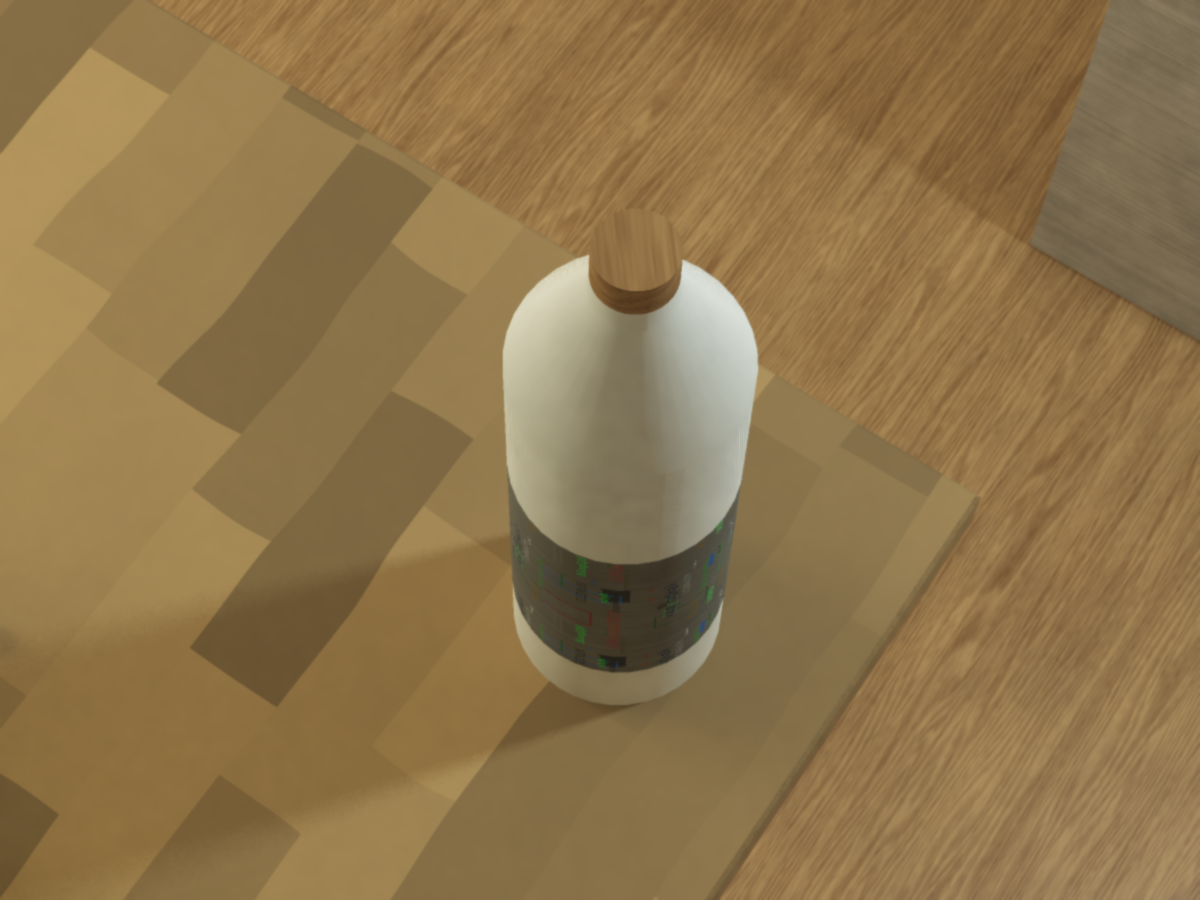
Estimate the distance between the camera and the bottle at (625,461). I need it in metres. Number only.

0.88

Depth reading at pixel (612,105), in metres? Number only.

2.32

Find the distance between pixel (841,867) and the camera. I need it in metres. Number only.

2.03

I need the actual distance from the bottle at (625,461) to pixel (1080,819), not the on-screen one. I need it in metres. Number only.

1.26

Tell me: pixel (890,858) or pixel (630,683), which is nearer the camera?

pixel (630,683)

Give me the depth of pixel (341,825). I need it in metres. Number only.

1.07

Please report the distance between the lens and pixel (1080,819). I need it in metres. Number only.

2.05

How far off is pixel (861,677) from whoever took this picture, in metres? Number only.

1.11

